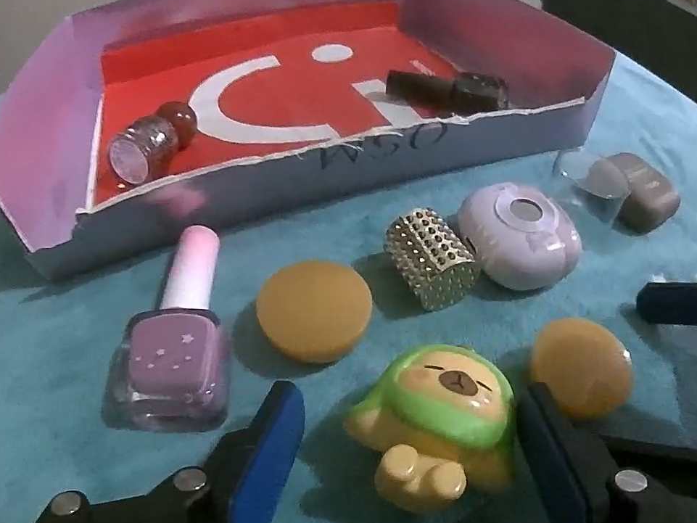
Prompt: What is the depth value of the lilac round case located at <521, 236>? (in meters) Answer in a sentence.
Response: The lilac round case located at <521, 236> is at a depth of 0.167 meters.

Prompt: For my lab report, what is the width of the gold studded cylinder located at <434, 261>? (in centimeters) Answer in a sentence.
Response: The span of the gold studded cylinder located at <434, 261> from edge to edge is 2.5 centimeters.

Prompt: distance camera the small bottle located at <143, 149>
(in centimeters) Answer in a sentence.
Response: Relative to the camera, the small bottle located at <143, 149> sits at a depth of 17.8 centimeters.

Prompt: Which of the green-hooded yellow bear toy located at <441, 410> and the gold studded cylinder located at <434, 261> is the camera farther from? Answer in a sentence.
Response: Comparing how far the green-hooded yellow bear toy located at <441, 410> and the gold studded cylinder located at <434, 261> are from the camera, the farther is the gold studded cylinder.

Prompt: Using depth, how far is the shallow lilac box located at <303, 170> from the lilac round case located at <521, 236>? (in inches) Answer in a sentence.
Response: The actual distance between the shallow lilac box located at <303, 170> and the lilac round case located at <521, 236> is close to 3.5 inches.

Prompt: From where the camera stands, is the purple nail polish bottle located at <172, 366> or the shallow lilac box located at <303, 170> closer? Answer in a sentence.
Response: Checking the purple nail polish bottle located at <172, 366> against the shallow lilac box located at <303, 170>, the one with less depth is the purple nail polish bottle.

